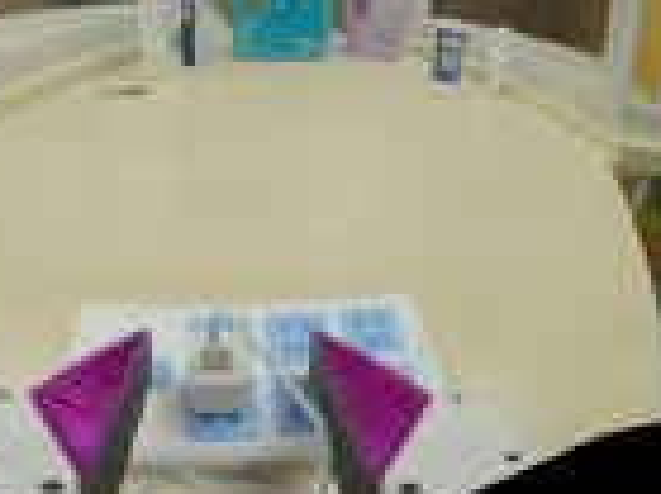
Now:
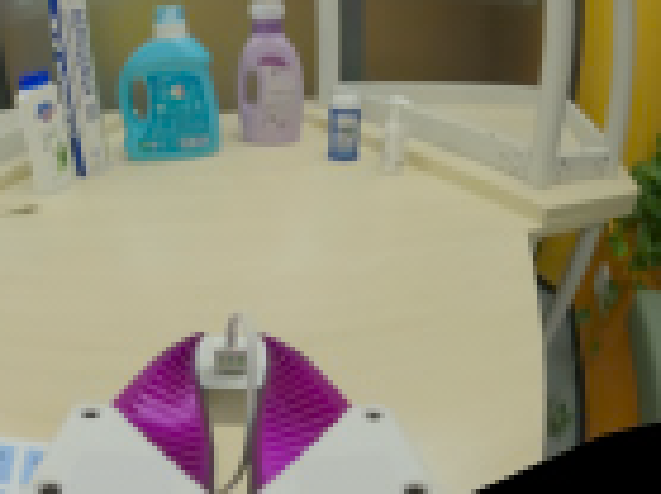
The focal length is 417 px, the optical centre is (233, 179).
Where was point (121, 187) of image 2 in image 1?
[238, 78]
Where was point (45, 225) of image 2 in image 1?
[158, 107]
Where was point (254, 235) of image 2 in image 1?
[395, 126]
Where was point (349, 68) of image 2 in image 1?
[437, 4]
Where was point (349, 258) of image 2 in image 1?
[486, 154]
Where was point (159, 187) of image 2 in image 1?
[280, 81]
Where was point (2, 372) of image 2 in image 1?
[165, 241]
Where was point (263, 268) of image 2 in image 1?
[417, 152]
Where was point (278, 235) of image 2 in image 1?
[417, 128]
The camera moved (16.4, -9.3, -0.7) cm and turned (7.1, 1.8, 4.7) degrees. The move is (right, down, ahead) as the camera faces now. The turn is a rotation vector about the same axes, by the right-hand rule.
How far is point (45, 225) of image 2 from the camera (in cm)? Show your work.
Match in image 1: (158, 107)
Lens distortion: too large to triangulate
Estimated depth ≈ 57.1 cm
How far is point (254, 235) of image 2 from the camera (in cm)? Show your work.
Match in image 1: (395, 126)
Lens distortion: too large to triangulate
Estimated depth ≈ 52.8 cm
